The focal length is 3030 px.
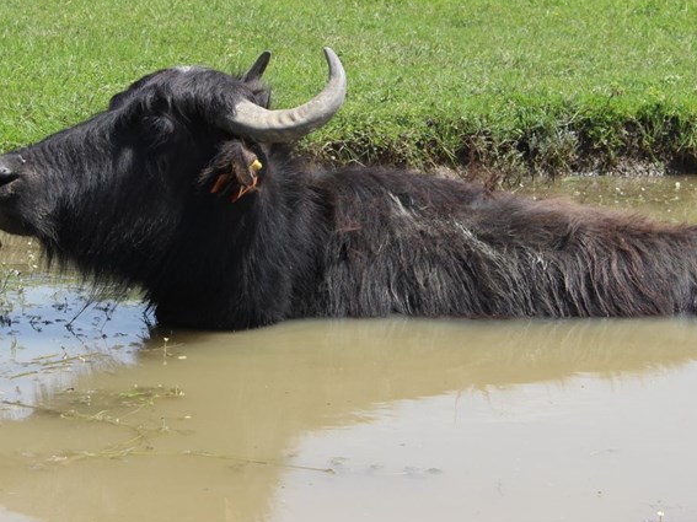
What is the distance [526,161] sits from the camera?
57.5ft

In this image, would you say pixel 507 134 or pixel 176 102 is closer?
pixel 176 102

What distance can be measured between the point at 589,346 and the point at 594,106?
592 cm

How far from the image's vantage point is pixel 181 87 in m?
11.6

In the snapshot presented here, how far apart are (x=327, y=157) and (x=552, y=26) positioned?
26.0 feet

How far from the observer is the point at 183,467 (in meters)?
9.15

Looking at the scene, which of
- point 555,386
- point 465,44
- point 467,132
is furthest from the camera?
point 465,44

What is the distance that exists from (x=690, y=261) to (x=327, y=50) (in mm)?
2407

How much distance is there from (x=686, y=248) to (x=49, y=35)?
8.55 metres

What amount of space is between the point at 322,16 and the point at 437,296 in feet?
36.1

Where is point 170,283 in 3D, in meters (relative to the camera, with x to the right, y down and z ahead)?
(-0.72, 0.09, 12.20)

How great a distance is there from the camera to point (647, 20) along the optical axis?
81.8ft

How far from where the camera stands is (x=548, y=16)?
24.8 m

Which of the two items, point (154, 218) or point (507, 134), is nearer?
point (154, 218)

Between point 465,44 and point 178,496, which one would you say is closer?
point 178,496

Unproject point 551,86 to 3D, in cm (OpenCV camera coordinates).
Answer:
(126, -108, 1879)

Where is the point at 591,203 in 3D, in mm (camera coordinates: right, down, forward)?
(1339, -318, 16667)

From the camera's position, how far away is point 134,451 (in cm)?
937

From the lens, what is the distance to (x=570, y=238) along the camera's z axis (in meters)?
13.0

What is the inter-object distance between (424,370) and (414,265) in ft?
4.55

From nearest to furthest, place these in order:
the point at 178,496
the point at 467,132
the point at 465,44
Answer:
the point at 178,496, the point at 467,132, the point at 465,44

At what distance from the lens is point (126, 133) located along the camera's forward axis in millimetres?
11735

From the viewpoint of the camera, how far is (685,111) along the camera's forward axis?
18.2 m
